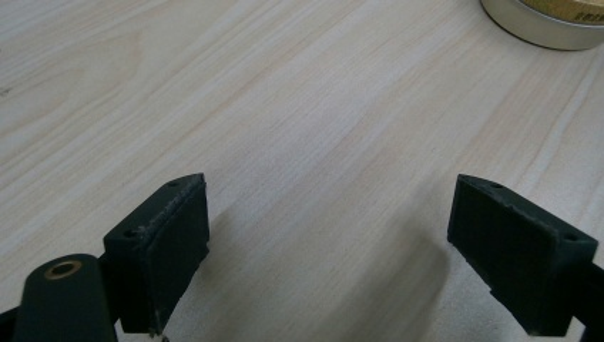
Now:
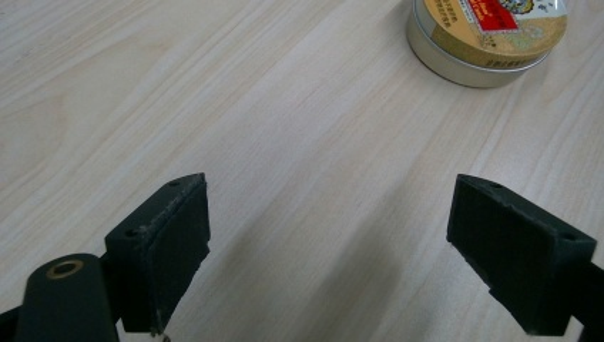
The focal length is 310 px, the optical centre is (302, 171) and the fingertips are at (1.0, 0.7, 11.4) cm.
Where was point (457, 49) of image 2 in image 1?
[542, 1]
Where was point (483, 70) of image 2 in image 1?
[570, 25]
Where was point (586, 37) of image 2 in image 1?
out of view
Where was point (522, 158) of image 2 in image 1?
out of view
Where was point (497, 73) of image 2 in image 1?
[587, 29]
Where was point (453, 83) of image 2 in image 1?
[531, 44]
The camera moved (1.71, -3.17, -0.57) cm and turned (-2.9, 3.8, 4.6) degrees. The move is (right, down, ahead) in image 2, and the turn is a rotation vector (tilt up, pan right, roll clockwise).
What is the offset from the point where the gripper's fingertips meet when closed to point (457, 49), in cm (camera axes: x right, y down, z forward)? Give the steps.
Match in image 1: (542, 1)
Lens distortion: small
Corrected for the turn = (542, 1) rotated by (2.9, -3.8, -4.6) degrees = (503, -29)
Disparity in y = -29 − 49 = -78 px
Pixels from centre = -29 − 171 = -200 px
Depth = (focal length × move down − pixels from centre × move ahead) / disparity = (310 × (-3.17) − (-200) × (-0.57)) / (-78) = (-982.7 − 114) / (-78) = -1096.7 / (-78) = 14.1 cm
Right of the camera = (x − centre x) × depth / focal length = (457 − 302) × 14.1 / 310 = 7.0 cm
Down from the camera = (y − centre y) × depth / focal length = (49 − 171) × 14.1 / 310 = -5.5 cm
Offset = (right, down, depth) − fingertips = (7.0, -5.5, 14.1) − (1.0, 0.7, 11.4) = (6.0, -6.2, 2.7) cm
Between the fingers? no
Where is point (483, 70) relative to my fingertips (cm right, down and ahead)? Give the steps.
Match in image 1: (570, 25)
Lens distortion: small
Corrected for the turn = (570, 25) rotated by (2.9, -3.8, -4.6) degrees = (530, -6)
Disparity in y = -6 − 70 = -76 px
Pixels from centre = -6 − 171 = -177 px
Depth = (focal length × move down − pixels from centre × move ahead) / disparity = (310 × (-3.17) − (-177) × (-0.57)) / (-76) = (-982.7 − 100.89) / (-76) = -1083.59 / (-76) = 14.3 cm
Right of the camera = (x − centre x) × depth / focal length = (483 − 302) × 14.3 / 310 = 8.3 cm
Down from the camera = (y − centre y) × depth / focal length = (70 − 171) × 14.3 / 310 = -4.7 cm
Offset = (right, down, depth) − fingertips = (8.3, -4.7, 14.3) − (1.0, 0.7, 11.4) = (7.3, -5.4, 2.9) cm
Between the fingers? no
